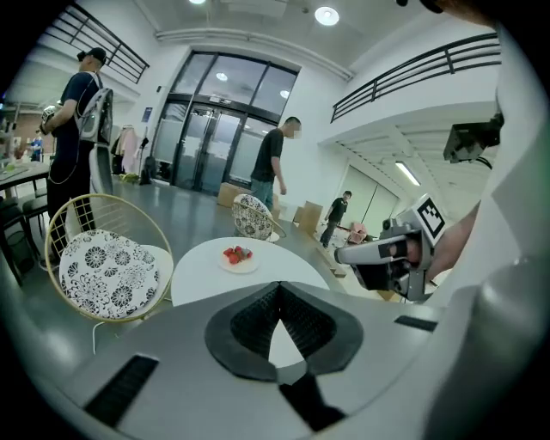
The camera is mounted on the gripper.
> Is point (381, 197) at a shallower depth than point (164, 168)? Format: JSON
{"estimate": false}
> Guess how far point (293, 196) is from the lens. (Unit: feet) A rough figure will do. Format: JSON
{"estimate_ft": 12}
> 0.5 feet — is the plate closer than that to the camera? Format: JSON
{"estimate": false}
